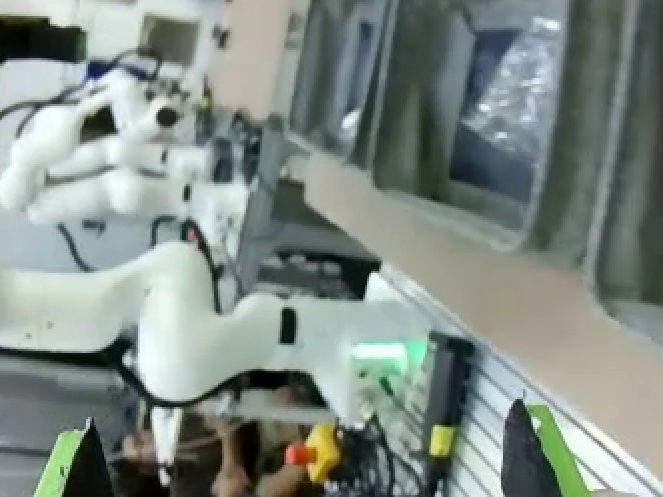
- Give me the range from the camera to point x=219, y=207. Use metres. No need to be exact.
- 2.13 metres
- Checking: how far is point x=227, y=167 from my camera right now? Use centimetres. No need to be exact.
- 239 centimetres
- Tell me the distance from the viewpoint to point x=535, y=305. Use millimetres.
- 595 millimetres
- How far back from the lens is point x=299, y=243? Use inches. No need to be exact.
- 85 inches
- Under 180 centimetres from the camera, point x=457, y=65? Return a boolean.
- true
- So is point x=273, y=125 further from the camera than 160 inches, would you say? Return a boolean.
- false
